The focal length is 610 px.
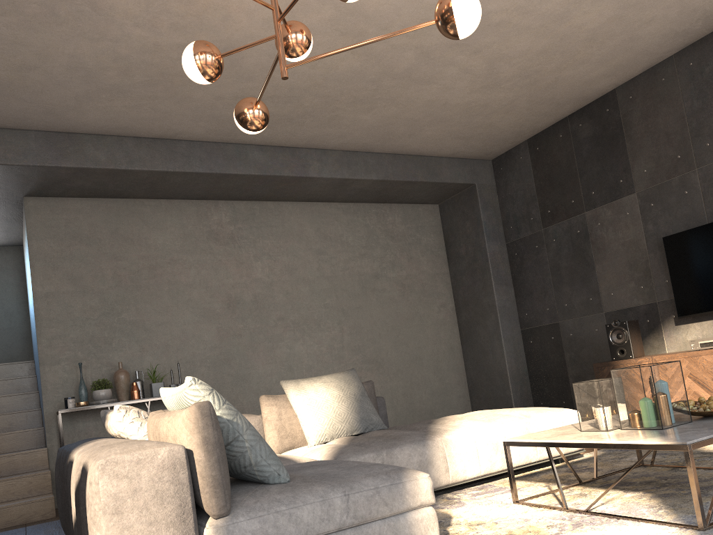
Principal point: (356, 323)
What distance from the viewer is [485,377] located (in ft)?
23.7

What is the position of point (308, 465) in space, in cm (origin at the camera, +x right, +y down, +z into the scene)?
(-19, 57, 247)

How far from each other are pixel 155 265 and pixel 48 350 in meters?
1.24

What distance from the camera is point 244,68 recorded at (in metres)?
4.48

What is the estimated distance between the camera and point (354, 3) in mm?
3897

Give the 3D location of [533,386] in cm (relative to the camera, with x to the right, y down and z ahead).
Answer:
(201, 71, 696)

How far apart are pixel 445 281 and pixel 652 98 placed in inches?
119

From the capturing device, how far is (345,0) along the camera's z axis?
291 centimetres

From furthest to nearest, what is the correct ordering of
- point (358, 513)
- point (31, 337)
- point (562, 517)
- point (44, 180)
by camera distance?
point (31, 337), point (44, 180), point (562, 517), point (358, 513)

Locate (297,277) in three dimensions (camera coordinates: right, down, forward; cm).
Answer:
(-64, -50, 666)

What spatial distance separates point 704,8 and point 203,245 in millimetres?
4715

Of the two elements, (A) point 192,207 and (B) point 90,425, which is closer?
(B) point 90,425

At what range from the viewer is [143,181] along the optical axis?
5.55m

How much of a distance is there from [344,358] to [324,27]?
3.56 meters

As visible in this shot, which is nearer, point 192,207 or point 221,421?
point 221,421

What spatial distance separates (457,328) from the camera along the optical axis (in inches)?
299

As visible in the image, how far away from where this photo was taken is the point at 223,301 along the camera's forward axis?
6.23 metres

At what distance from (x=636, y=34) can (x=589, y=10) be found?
692mm

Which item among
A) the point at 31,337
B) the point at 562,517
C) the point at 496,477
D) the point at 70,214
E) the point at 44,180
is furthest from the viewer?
the point at 31,337

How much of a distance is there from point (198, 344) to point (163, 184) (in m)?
1.54

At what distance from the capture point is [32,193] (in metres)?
5.45

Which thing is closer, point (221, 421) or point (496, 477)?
point (221, 421)

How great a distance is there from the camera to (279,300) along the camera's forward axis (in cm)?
651
